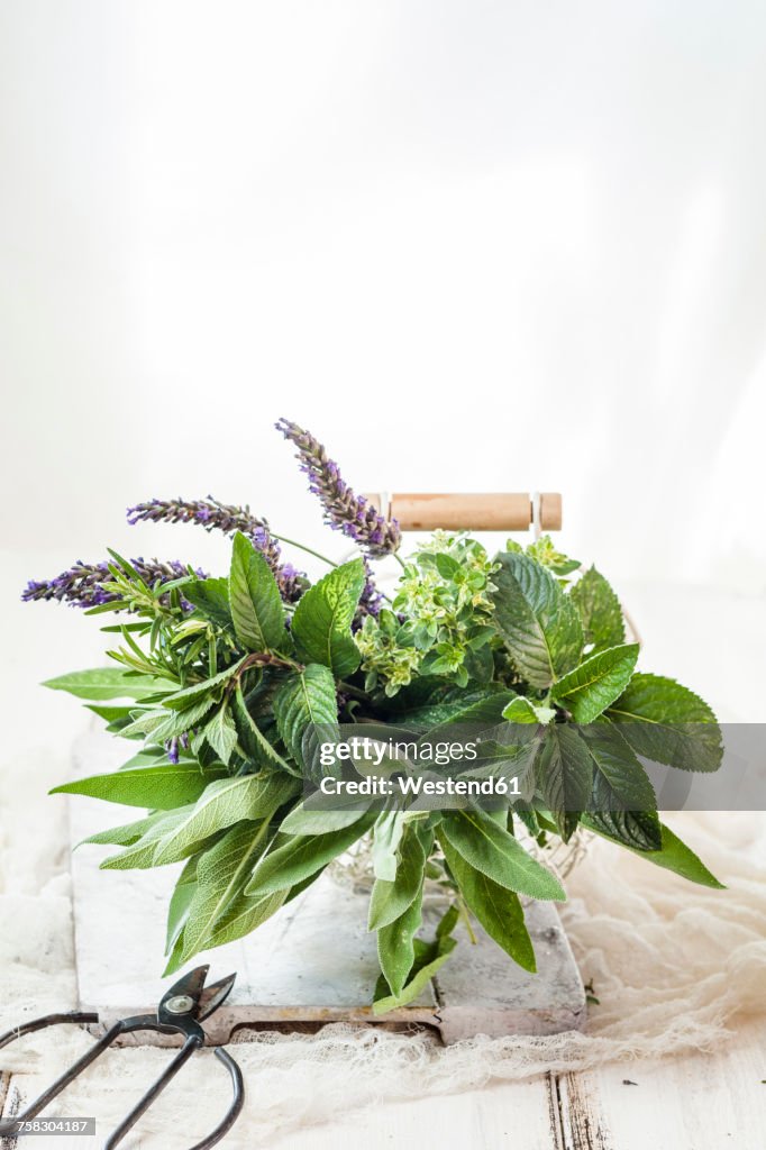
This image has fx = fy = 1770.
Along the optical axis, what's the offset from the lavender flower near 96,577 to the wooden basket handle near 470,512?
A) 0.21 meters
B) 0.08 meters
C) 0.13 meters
A
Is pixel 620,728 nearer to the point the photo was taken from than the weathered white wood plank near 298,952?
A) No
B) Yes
B
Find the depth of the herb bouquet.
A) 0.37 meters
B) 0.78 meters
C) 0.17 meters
B
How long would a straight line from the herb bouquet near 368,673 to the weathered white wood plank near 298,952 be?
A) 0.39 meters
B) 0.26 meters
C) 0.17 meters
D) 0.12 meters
C
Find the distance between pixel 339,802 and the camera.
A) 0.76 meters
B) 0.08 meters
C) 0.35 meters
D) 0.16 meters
A
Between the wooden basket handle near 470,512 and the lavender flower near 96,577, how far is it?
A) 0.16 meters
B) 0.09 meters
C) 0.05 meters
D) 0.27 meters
D
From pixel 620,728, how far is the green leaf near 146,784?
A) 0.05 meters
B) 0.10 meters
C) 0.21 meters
C
